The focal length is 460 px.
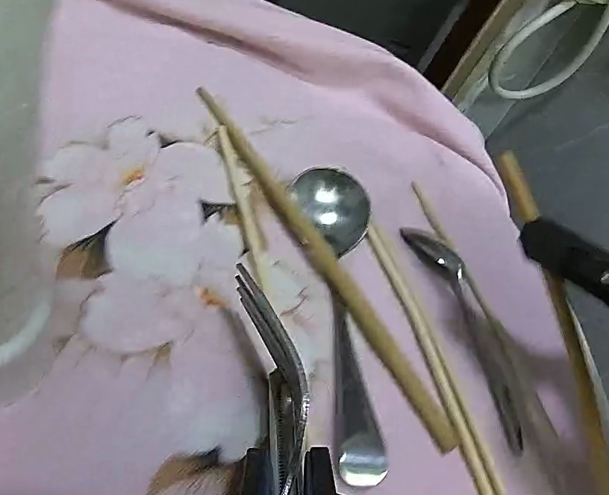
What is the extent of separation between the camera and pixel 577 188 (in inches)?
31.42

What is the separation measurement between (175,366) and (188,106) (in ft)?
0.57

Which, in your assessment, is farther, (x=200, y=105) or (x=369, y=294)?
(x=200, y=105)

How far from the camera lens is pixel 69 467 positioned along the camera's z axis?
107mm

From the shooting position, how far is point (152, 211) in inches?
7.44

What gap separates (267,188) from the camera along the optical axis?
232 millimetres

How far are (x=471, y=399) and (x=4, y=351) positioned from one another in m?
0.19

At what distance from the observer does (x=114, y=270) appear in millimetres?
160

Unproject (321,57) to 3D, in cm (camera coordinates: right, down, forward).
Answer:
(1.5, -15.6, 35.0)

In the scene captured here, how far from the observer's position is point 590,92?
2.541 ft

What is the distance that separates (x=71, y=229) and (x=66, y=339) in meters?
0.05

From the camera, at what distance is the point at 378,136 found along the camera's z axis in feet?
1.11

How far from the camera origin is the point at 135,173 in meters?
0.20

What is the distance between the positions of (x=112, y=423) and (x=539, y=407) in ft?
0.67

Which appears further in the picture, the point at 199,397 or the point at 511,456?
the point at 511,456

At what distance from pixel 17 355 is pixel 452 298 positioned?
205 mm

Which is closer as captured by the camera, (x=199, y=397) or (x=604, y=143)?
(x=199, y=397)

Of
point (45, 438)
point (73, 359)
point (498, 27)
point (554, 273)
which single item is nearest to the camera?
point (45, 438)

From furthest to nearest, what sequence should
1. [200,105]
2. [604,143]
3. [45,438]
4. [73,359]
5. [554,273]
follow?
[604,143] > [200,105] > [554,273] > [73,359] > [45,438]

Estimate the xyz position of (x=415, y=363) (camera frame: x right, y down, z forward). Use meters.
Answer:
(0.050, 0.050, 0.195)

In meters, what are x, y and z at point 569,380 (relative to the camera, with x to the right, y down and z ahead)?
(0.158, 0.070, 0.231)

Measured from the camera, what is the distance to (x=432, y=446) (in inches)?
6.59

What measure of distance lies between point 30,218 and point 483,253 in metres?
0.26
